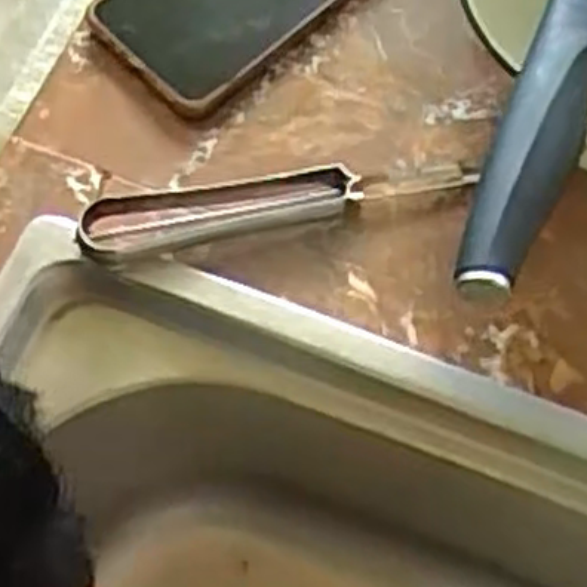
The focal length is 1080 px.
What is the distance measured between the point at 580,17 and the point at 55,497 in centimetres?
23.1

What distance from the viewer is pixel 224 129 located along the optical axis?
46.2cm

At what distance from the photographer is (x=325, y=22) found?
481 millimetres

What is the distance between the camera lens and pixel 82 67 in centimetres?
47.4

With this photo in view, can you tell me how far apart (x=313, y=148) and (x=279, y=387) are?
0.340ft

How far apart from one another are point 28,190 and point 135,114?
56mm

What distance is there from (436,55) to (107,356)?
0.191 m

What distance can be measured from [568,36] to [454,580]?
11.11 inches

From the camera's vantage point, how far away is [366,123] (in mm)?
458

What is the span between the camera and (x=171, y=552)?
55.8 centimetres

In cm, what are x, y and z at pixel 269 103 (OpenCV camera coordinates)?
(-1.1, -8.3, 46.6)

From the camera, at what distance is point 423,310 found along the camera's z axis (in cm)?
43.0

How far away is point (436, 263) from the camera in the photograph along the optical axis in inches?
17.15

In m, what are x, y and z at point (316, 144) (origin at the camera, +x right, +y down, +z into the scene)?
(0.010, -0.064, 0.459)

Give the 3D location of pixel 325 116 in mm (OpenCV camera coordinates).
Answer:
(14, -77, 463)

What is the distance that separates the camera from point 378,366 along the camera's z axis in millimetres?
414

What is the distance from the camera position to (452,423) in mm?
414
